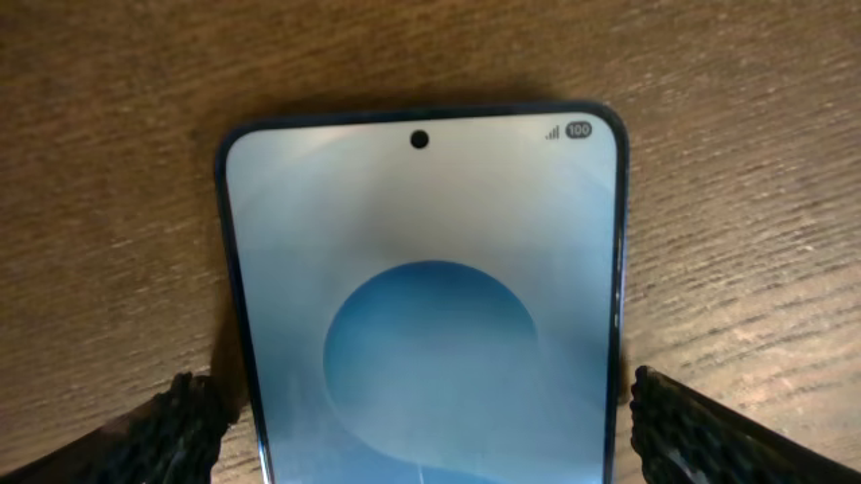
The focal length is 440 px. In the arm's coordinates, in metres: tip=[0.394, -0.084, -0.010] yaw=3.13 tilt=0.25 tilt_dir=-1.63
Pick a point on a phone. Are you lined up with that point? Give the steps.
Phone: pixel (423, 223)
Spot straight below the gripper: (426, 397)
Error right in the image ≈ -0.001 m
Error up in the image ≈ 0.039 m
Image right, in the arm's axes = (cos(yaw), sin(yaw)) = (cos(3.13), sin(3.13)) = (-1.000, 0.012)
Image up, in the arm's axes = (-sin(yaw), cos(yaw)) = (-0.012, -1.000)
Move = error right × image right + error up × image up = -0.001 × (-1.000, 0.012) + 0.039 × (-0.012, -1.000) = (0.001, -0.039) m
New position = tip + move = (0.394, -0.084) + (0.001, -0.039) = (0.395, -0.123) m
Length of the move = √(0.001² + (-0.039)²) = 0.039 m
Lined up (within 0.02 m)? 0.039 ≥ 0.02, so no
